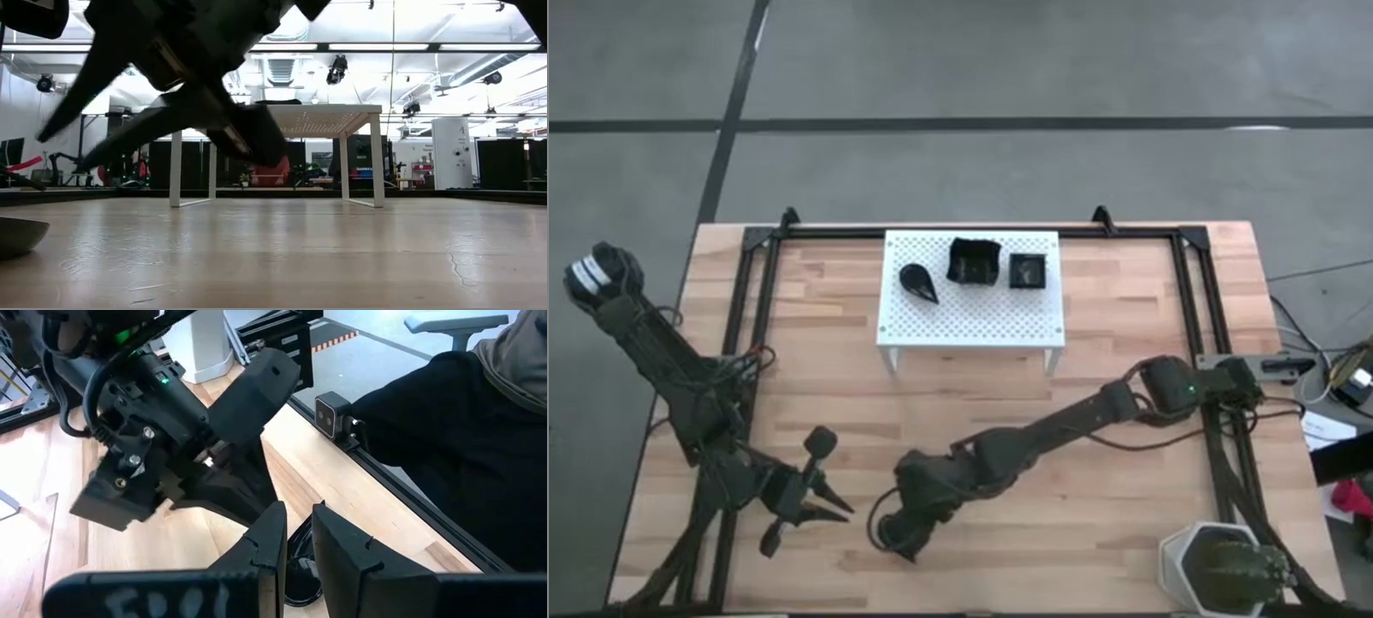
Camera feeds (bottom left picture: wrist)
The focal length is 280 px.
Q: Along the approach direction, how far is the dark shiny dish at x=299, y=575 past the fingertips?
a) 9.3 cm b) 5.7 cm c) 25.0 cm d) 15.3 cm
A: a
